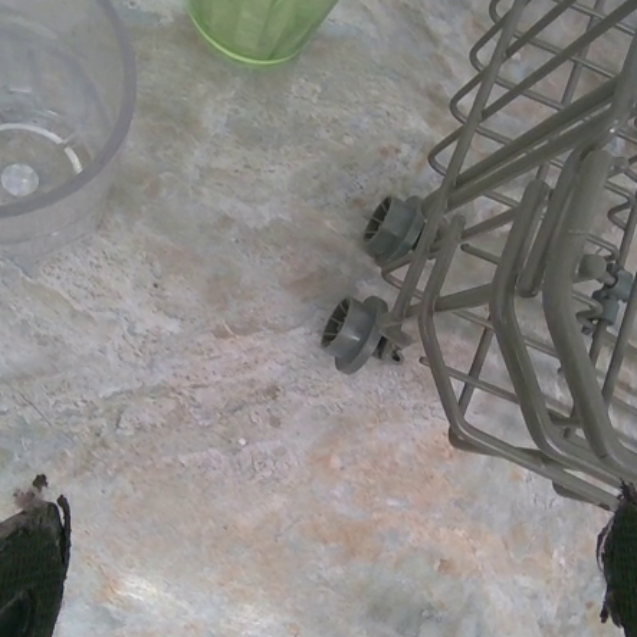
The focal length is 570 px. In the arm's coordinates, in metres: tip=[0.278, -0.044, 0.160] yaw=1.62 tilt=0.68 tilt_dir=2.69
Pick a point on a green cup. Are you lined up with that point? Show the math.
Green cup: at (259, 19)
Spot straight below the gripper: (204, 454)
Gap right in the image ≈ 0.013 m
Gap up in the image ≈ 0.173 m
Image right, in the arm's axes = (cos(yaw), sin(yaw)) = (cos(1.62), sin(1.62)) = (-0.049, 0.999)
Image up, in the arm's axes = (-sin(yaw), cos(yaw)) = (-0.999, -0.049)
Move = gap right × image right + gap up × image up = 0.013 × (-0.049, 0.999) + 0.173 × (-0.999, -0.049) = (-0.173, 0.005) m
Goal = tip + move = (0.278, -0.044) + (-0.173, 0.005) = (0.105, -0.039) m
Distance to move = √((-0.173)² + 0.005²) = 0.173 m
Lined up (within 0.02 m)? 0.173 ≥ 0.02, so no
